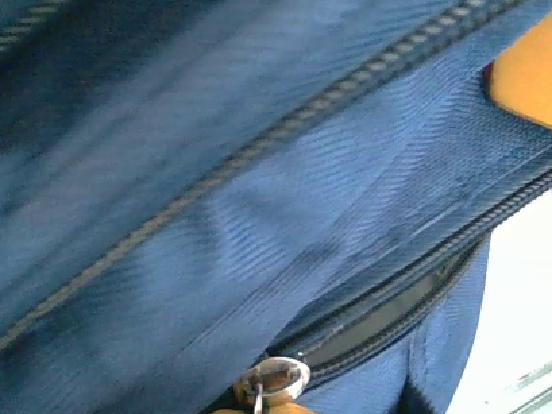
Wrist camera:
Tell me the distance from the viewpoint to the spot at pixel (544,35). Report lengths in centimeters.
8.3 centimeters

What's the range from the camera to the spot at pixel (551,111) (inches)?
3.4 inches

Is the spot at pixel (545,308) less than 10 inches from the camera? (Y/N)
N

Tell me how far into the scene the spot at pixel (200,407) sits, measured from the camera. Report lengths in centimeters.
8.1 centimeters

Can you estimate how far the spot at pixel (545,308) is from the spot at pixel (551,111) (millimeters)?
338 millimeters

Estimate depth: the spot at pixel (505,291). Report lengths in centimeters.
35.9 centimeters

